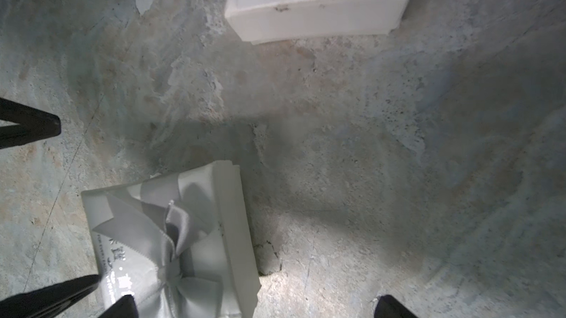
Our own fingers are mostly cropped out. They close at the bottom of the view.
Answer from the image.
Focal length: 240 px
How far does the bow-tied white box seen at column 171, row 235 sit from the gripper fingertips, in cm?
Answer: About 4.6 cm.
